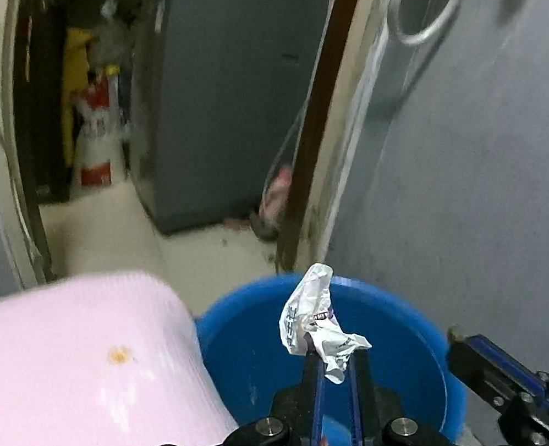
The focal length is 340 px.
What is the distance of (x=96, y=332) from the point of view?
179 millimetres

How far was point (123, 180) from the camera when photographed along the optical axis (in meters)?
1.427

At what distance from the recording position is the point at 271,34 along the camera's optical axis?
35.29 inches

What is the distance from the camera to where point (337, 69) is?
70.5 cm

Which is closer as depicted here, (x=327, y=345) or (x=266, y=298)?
(x=327, y=345)

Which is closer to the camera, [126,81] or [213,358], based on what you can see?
[213,358]

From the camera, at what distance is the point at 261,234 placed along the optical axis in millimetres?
1173

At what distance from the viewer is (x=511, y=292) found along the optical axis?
52.7cm

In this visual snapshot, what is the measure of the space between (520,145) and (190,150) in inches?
33.32

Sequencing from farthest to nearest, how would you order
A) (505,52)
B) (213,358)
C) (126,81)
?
1. (126,81)
2. (505,52)
3. (213,358)

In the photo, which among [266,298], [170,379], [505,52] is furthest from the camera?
[505,52]

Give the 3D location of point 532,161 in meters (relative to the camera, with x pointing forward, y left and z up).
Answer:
(0.467, -0.448, 0.130)

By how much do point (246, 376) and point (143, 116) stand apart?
92.7cm

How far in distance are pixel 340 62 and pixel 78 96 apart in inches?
42.52

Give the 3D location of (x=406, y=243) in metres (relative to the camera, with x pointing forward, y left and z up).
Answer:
(0.769, -0.317, -0.046)

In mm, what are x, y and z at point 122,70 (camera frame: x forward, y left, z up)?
(1272, 685, 684)

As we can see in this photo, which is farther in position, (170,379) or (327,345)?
(170,379)

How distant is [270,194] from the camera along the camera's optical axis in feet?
3.775

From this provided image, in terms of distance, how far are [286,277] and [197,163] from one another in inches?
28.33

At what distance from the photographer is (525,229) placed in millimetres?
494

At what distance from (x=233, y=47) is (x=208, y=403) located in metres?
0.924

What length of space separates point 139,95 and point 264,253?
2.354 ft

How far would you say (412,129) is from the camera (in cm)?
71.0
